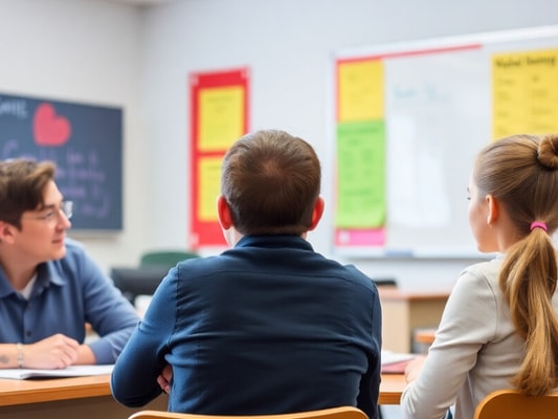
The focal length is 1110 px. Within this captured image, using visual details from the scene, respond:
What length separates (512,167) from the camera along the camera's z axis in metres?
2.01

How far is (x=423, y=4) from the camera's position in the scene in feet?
20.4

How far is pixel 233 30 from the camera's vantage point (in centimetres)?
708

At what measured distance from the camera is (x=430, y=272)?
6127mm

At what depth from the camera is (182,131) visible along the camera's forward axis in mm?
7370

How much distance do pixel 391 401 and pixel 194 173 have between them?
5.23 m

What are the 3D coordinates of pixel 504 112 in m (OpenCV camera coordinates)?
(1.19, -0.51, 5.87)

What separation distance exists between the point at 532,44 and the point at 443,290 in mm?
1443

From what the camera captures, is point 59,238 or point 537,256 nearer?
point 537,256

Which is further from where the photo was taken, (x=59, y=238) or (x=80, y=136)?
(x=80, y=136)

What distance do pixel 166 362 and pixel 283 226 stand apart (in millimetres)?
291

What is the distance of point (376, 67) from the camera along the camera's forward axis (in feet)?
20.8

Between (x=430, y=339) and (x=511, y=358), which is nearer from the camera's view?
(x=511, y=358)

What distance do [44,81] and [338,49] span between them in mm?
1849

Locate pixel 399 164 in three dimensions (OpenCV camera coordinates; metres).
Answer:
(0.68, -0.25, 6.25)

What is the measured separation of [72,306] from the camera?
2923mm

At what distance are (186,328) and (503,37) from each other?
451 cm

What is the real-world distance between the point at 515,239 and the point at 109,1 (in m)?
5.70

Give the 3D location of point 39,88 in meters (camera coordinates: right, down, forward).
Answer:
(-1.48, -0.75, 6.88)

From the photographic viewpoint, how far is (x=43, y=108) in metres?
6.77

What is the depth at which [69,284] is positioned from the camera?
2930 millimetres

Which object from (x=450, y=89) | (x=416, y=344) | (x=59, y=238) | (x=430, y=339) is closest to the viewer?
(x=59, y=238)

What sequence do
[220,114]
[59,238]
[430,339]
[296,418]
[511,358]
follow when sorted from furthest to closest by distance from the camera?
1. [220,114]
2. [430,339]
3. [59,238]
4. [511,358]
5. [296,418]
